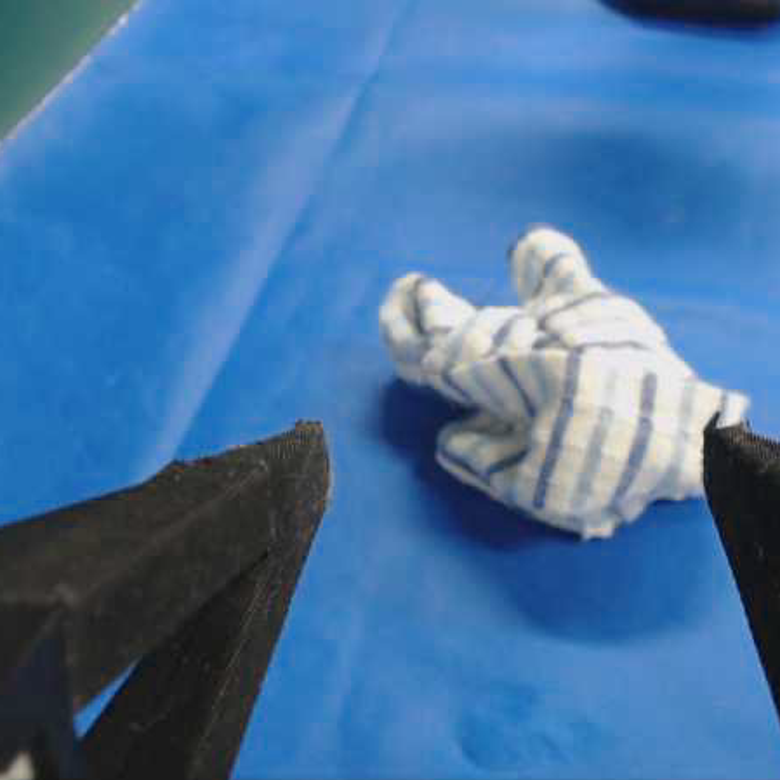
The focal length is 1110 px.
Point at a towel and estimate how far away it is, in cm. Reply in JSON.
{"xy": [561, 400], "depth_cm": 39.1}
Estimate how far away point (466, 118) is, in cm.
63.6
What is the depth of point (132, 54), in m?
0.69
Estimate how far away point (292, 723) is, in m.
0.37
